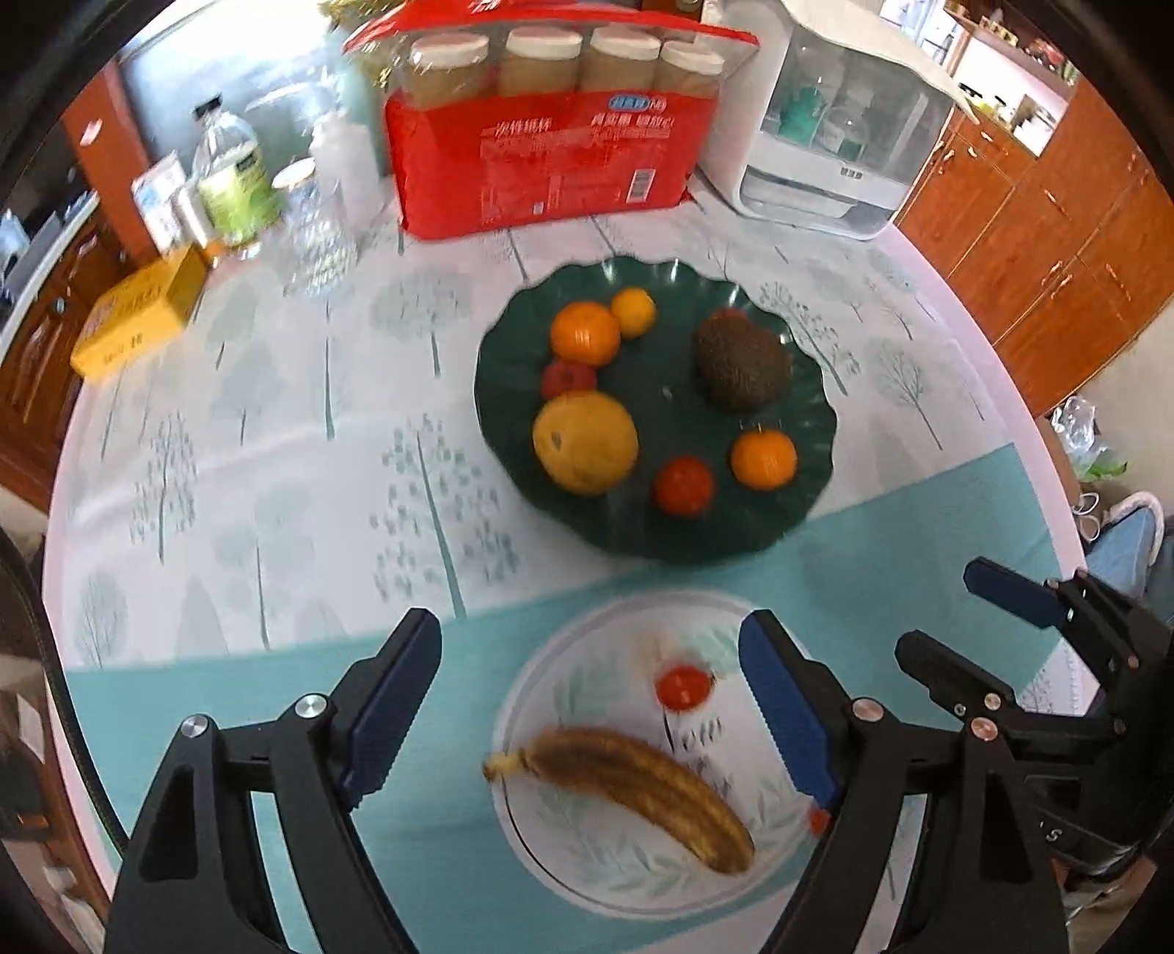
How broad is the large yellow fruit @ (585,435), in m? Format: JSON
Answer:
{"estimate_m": 0.052}
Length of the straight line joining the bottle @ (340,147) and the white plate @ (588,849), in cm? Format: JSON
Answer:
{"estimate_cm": 56.0}
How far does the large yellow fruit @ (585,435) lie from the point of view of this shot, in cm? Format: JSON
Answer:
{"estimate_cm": 22.4}
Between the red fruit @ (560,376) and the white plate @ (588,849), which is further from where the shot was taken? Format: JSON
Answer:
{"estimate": "red fruit"}
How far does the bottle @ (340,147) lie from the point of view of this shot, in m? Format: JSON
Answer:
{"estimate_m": 0.270}
